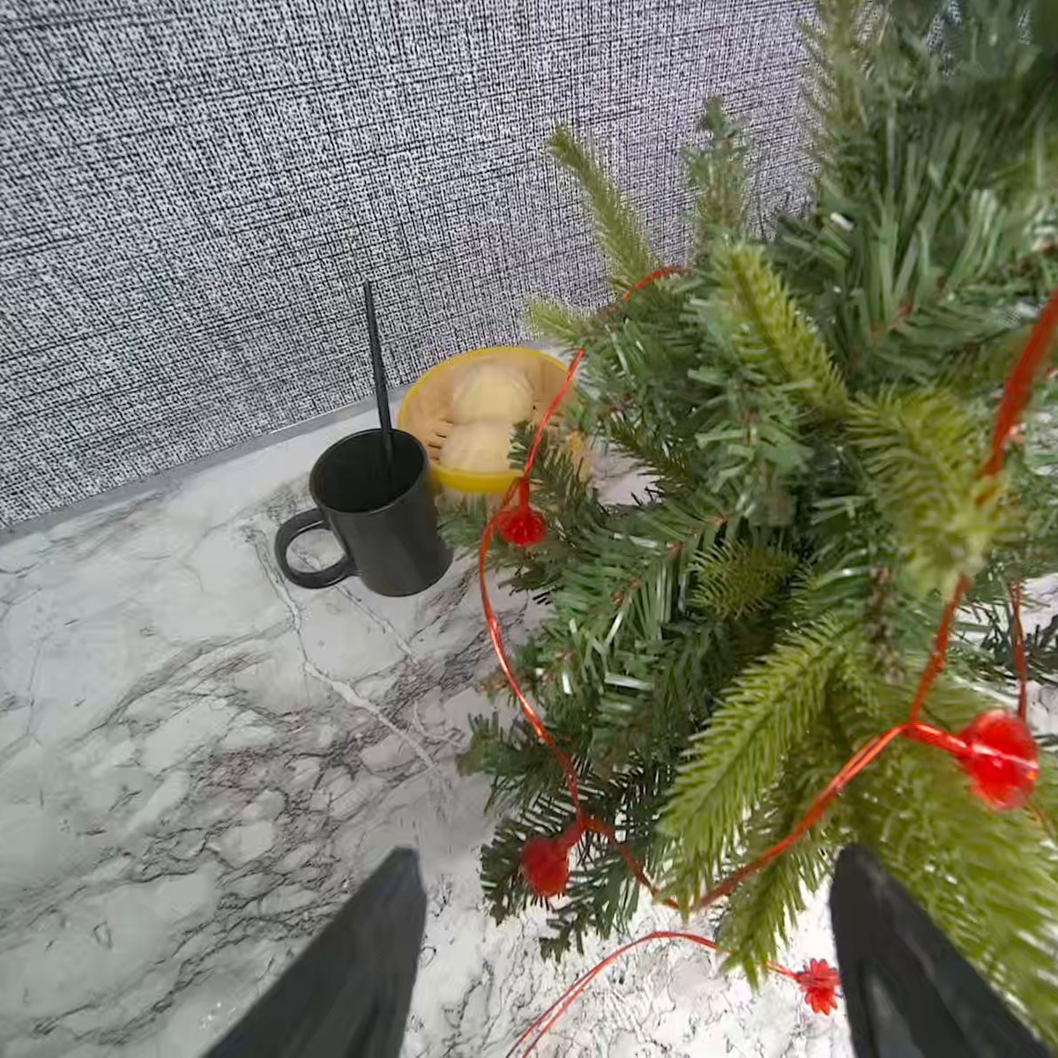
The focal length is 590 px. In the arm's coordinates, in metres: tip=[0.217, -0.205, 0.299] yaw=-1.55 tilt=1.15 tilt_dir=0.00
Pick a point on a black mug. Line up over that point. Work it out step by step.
Black mug: at (380, 526)
Where the gripper would land: (593, 996)
Error right in the picture ≈ -0.149 m
Error up in the picture ≈ 0.238 m
Picture right, in the arm's axes = (cos(yaw), sin(yaw)) = (cos(-1.55), sin(-1.55)) = (0.021, -1.000)
Picture up, in the arm's axes = (-sin(yaw), cos(yaw)) = (1.000, 0.021)
Move = error right × picture right + error up × picture up = -0.149 × (0.021, -1.000) + 0.238 × (1.000, 0.021) = (0.235, 0.154) m
New position = tip + move = (0.217, -0.205) + (0.235, 0.154) = (0.452, -0.051) m
Length of the move = √(0.235² + 0.154²) = 0.281 m
Lined up already (within 0.02 m)? 0.281 ≥ 0.02, so no
